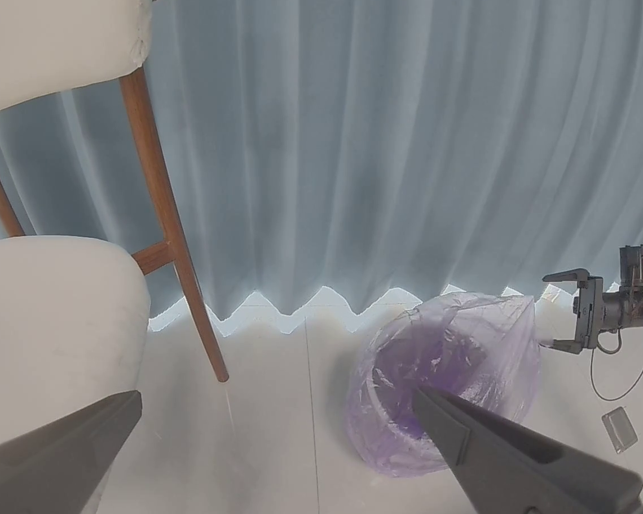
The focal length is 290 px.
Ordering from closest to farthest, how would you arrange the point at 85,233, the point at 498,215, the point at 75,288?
1. the point at 75,288
2. the point at 85,233
3. the point at 498,215

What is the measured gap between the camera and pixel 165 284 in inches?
26.37

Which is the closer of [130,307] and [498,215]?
[130,307]

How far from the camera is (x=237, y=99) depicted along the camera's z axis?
46.0cm

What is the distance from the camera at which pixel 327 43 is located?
40.7 centimetres

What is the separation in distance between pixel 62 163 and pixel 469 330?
0.800 m

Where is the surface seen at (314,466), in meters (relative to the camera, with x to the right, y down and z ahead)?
(-0.001, 0.399, 0.489)

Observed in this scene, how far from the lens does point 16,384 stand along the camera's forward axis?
12.4 centimetres

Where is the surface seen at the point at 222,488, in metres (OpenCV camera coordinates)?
(-0.164, 0.430, 0.430)

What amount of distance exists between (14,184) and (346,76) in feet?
2.224

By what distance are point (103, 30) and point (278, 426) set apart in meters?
0.652

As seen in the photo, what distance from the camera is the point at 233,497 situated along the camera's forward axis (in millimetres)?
422

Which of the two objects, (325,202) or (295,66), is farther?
(325,202)

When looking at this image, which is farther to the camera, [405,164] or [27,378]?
[405,164]

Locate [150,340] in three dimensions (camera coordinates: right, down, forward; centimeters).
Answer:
(-43.9, 22.5, 66.5)

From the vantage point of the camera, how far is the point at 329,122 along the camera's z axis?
0.508m

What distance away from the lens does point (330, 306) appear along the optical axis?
814mm

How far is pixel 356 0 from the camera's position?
0.393m

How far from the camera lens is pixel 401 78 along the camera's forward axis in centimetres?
42.1

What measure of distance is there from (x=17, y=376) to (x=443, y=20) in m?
0.730

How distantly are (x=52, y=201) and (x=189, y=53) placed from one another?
41.3cm

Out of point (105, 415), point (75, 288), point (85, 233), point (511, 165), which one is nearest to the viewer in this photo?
point (105, 415)

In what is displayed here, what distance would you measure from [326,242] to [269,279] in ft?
0.544
